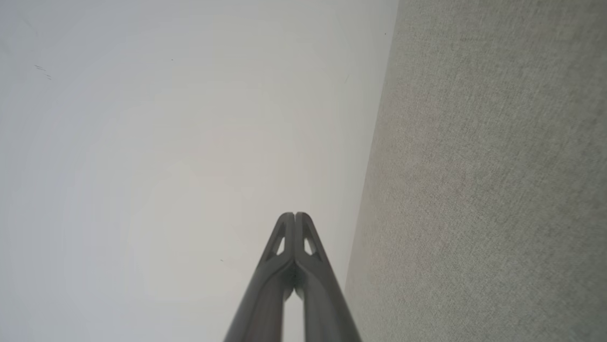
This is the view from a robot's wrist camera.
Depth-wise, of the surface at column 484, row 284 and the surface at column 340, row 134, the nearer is the surface at column 484, row 284.
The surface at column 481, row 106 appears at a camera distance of 17 cm.
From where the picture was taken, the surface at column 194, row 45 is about 48 cm away.
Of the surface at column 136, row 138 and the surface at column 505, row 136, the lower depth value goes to the surface at column 505, row 136.
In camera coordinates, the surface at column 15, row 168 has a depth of 51 cm.
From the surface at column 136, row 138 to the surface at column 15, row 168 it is 27 cm.
